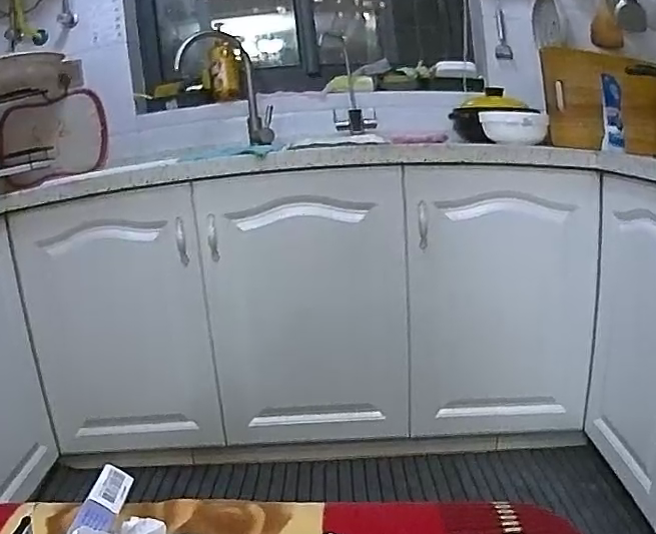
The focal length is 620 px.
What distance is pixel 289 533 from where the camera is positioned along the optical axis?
394mm

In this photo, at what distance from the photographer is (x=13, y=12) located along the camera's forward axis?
1.694 metres

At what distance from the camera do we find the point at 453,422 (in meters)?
1.453

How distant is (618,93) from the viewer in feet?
4.447

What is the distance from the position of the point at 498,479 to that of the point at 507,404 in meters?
0.193

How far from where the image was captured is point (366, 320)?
4.596 feet

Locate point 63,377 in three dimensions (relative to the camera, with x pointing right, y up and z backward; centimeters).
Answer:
(-65.1, -25.0, -141.5)

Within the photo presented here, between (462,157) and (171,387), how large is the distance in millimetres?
856

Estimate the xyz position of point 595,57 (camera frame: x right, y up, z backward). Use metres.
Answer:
(0.702, 0.601, -1.486)

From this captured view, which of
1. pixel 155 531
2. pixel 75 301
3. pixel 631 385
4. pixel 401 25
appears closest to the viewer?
pixel 155 531

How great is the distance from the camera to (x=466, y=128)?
162.7 cm

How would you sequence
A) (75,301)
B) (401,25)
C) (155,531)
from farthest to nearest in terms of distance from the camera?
(401,25) > (75,301) > (155,531)

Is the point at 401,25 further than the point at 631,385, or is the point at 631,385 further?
the point at 401,25

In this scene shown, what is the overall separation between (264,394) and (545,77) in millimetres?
1105

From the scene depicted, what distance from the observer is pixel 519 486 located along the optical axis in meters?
1.307

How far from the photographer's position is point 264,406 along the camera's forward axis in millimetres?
1445

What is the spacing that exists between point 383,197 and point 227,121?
68.5cm

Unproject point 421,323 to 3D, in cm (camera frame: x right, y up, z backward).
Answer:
(21.2, -12.3, -140.3)

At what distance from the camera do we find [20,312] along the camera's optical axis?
135.2cm

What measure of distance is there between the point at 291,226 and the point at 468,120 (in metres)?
0.596

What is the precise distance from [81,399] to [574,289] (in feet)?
4.021

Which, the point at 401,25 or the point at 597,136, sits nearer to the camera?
the point at 597,136

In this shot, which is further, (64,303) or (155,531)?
(64,303)
